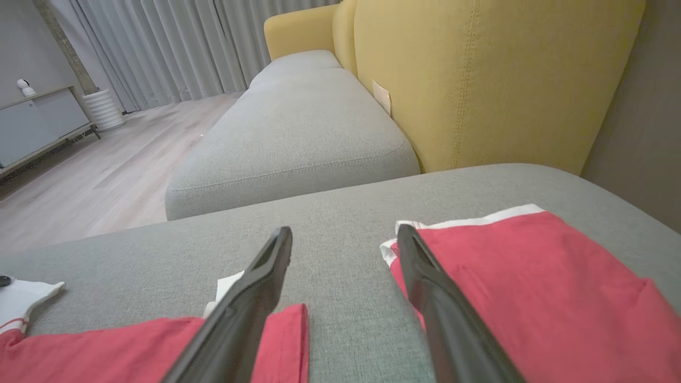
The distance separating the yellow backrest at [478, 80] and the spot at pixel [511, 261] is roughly 34.0 centimetres.
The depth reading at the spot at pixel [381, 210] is 30.6 centimetres.
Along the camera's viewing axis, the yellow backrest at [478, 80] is 39.8 centimetres out.
